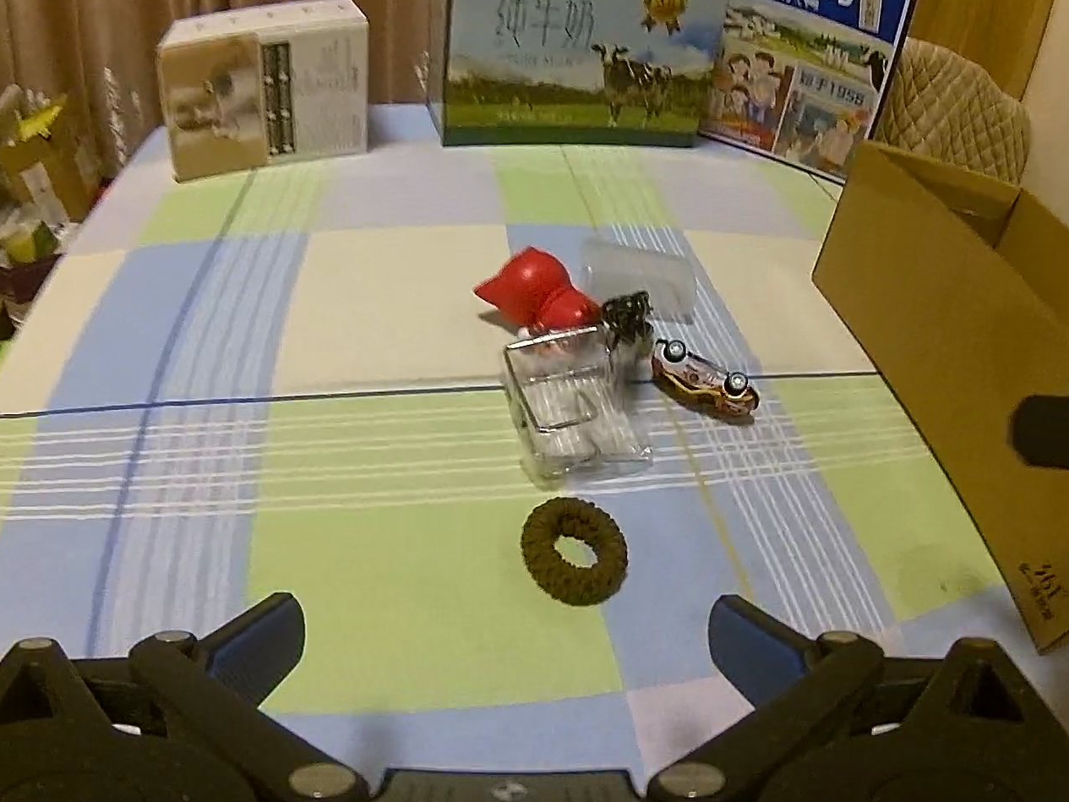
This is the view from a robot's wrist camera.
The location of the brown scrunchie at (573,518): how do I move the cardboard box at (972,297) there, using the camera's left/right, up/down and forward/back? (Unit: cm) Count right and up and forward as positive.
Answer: [-23.7, -11.7, -0.8]
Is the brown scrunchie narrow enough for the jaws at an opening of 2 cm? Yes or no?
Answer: No
